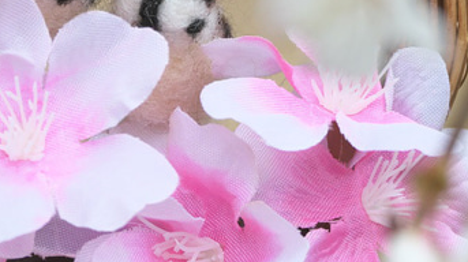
Input: Say the depth of point (x=392, y=104). Report lengths in m.
Output: 0.252 m
Input: Camera distance of the pink blossom flower near (x=27, y=118)? Report lengths in m.
Output: 0.240 m
Input: What's the camera's distance to the flower petal near (x=268, y=112)? Report lengths in m.
Output: 0.237 m
